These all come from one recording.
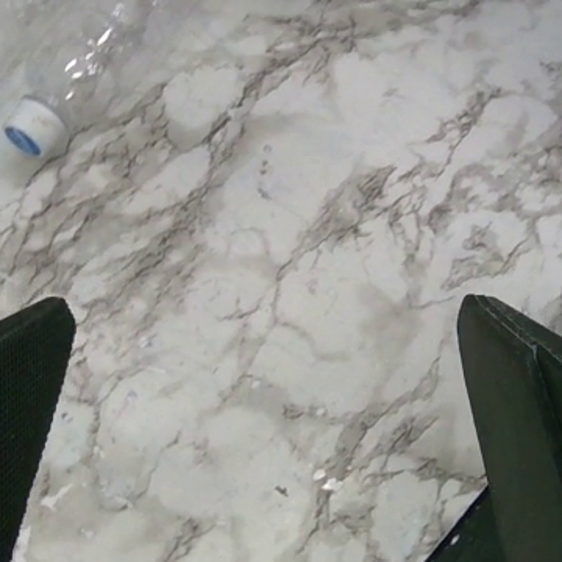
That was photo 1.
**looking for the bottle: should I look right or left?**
Left.

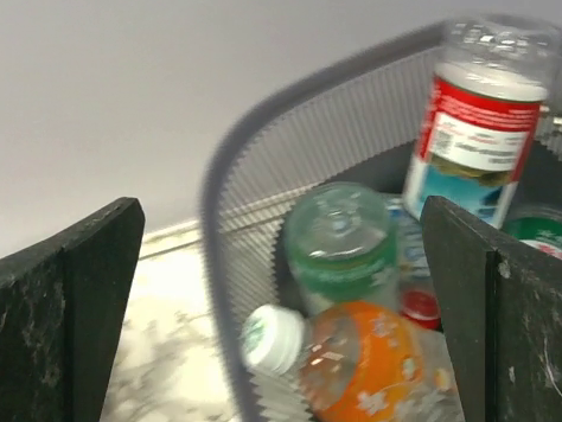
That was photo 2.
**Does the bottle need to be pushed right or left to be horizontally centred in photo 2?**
Left.

